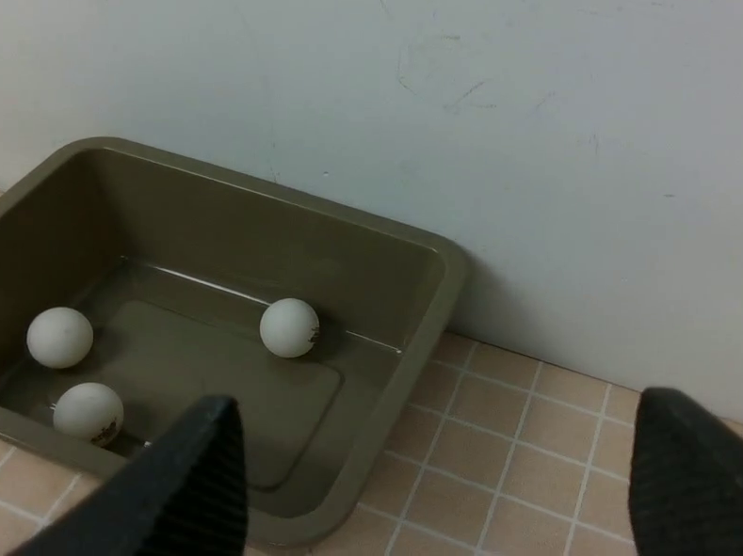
[request] Would a ruler show the ball located at column 287, row 319 as wider than 9 centimetres? Yes or no?
[reply] No
[request] From the camera, how far is the ball located at column 287, row 319?
[reply] 56.8 centimetres
